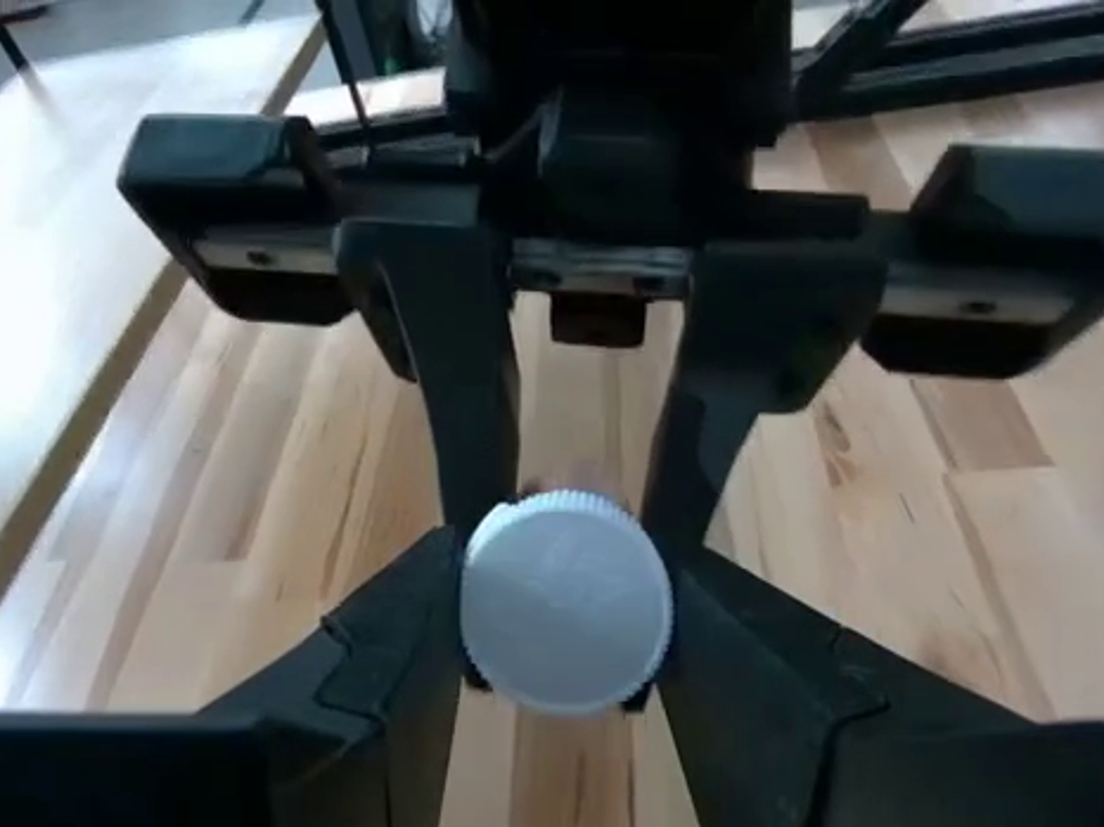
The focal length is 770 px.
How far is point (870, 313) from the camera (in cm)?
12.6
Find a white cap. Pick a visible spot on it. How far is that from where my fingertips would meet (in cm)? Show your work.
Where the fingertips would meet: pixel (569, 566), depth ≈ 11.0 cm
White cap: pixel (562, 603), depth ≈ 9.1 cm
Forward = object depth − fingertip depth = 9.1 − 11.0 = -1.9 cm
Right of the fingertips ≈ -0.2 cm
Down from the fingertips ≈ 0.1 cm
Total distance = √(forward² + right² + down²) = √((-1.9)² + (-0.2)² + 0.1²) = 1.9 cm
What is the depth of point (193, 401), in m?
0.45
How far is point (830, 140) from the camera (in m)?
0.50
